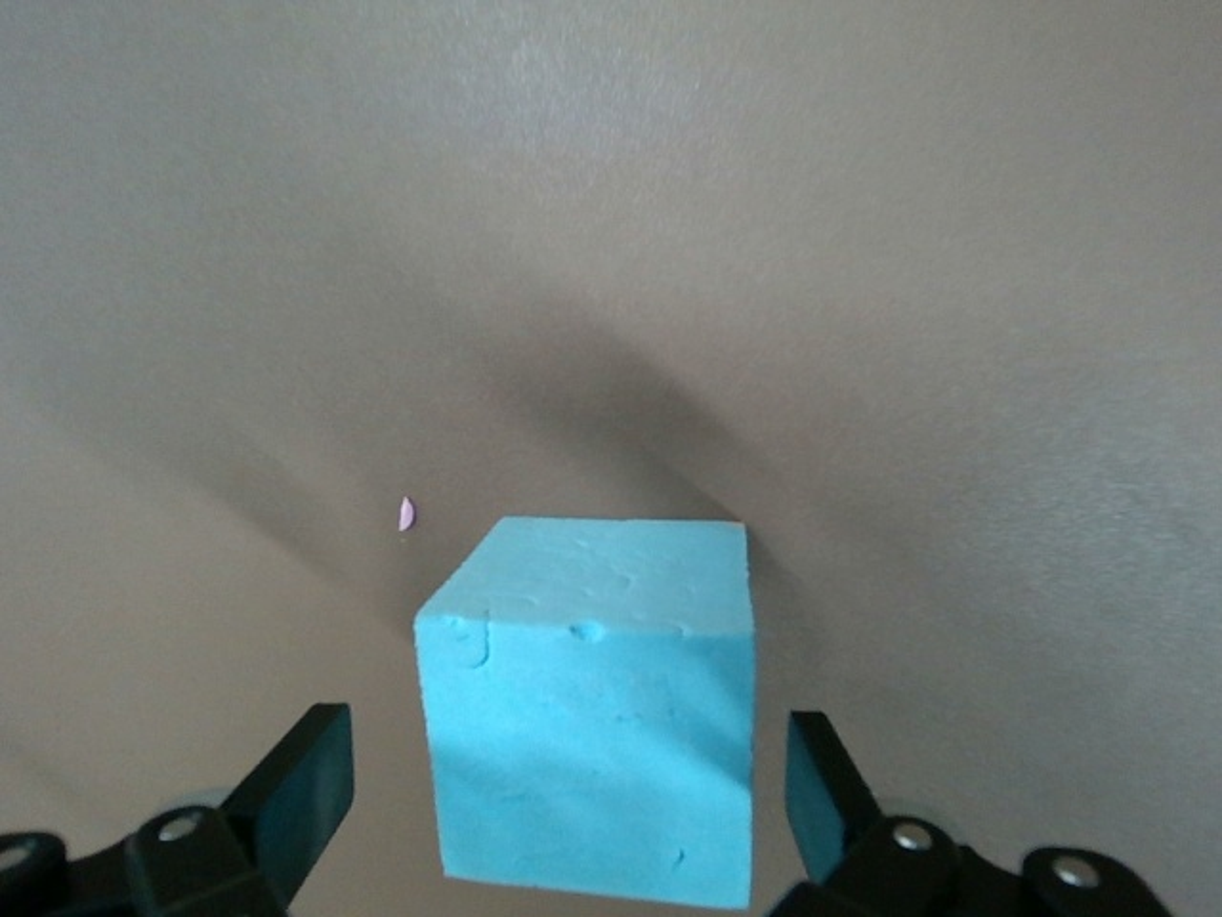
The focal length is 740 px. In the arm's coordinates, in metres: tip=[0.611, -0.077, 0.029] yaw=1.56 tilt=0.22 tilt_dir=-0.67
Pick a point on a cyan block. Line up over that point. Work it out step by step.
Cyan block: at (590, 703)
Going straight down, the gripper lands at: (570, 746)
Error right in the image ≈ 0.011 m
Error up in the image ≈ 0.029 m
Image right, in the arm's axes = (cos(yaw), sin(yaw)) = (cos(1.56), sin(1.56)) = (0.011, 1.000)
Image up, in the arm's axes = (-sin(yaw), cos(yaw)) = (-1.000, 0.011)
Move = error right * image right + error up * image up = 0.011 * (0.011, 1.000) + 0.029 * (-1.000, 0.011) = (-0.029, 0.011) m
New position = tip + move = (0.611, -0.077) + (-0.029, 0.011) = (0.582, -0.066) m
Distance to move = sqrt((-0.029)^2 + 0.011^2) = 0.031 m
Lined up already (within 0.02 m)? 0.031 >= 0.02, so no
